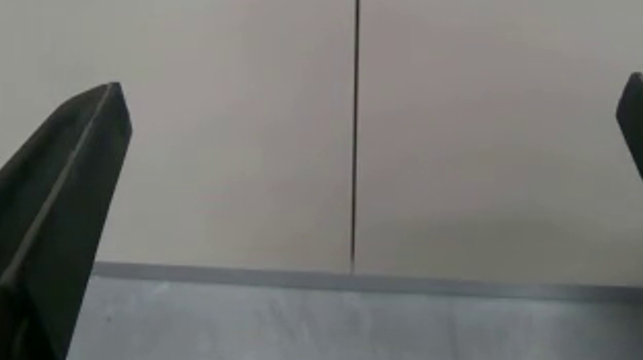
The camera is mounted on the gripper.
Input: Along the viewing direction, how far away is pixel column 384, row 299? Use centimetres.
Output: about 88.1 centimetres
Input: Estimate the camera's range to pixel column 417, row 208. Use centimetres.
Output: about 65.7 centimetres
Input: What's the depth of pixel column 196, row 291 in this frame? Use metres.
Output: about 0.892 metres
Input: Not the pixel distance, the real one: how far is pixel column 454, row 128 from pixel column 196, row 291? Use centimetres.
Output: about 46.7 centimetres
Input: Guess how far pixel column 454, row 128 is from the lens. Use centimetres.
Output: about 56.6 centimetres
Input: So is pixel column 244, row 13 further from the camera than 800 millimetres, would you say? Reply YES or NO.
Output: NO
